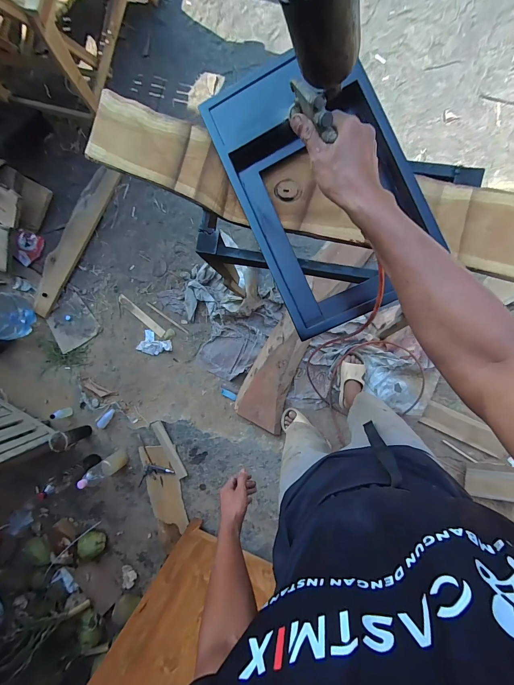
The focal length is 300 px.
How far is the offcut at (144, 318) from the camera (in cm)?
154.6
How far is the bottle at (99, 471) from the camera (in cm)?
133.1
